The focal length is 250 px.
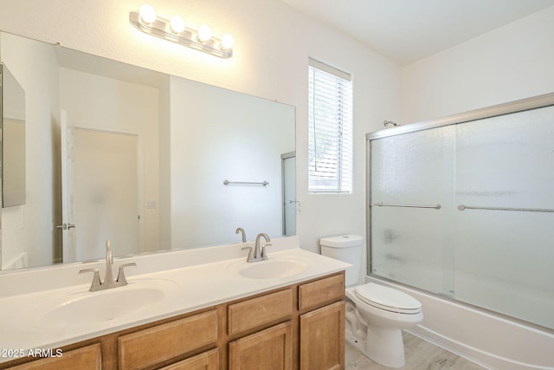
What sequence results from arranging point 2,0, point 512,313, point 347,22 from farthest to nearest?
point 347,22, point 512,313, point 2,0

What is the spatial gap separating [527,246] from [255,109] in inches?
86.7

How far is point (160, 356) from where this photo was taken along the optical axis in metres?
0.89

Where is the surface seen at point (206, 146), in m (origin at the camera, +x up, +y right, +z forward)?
(0.25, -0.45, 1.55)

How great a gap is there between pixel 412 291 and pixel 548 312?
2.72 ft

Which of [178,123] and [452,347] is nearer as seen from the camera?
[178,123]

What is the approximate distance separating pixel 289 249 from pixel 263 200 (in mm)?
421

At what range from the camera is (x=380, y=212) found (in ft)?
8.28

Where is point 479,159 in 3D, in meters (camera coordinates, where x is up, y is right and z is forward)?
(0.21, 1.62, 1.97)

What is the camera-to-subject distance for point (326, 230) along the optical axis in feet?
7.06

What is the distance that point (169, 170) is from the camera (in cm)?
143

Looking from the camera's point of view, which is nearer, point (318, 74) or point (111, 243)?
point (111, 243)

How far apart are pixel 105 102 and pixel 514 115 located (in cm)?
263

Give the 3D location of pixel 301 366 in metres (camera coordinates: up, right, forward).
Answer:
(-0.96, 0.13, 1.29)

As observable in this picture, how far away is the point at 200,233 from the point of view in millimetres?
1502

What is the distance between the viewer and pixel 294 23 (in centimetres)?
195

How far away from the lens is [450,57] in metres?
2.52

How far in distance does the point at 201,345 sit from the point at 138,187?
2.80 feet

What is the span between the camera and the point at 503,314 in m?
1.73

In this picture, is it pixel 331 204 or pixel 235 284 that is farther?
pixel 331 204

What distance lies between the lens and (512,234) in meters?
1.84

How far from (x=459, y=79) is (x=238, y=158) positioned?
2.40m

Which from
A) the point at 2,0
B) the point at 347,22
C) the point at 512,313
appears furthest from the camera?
the point at 347,22
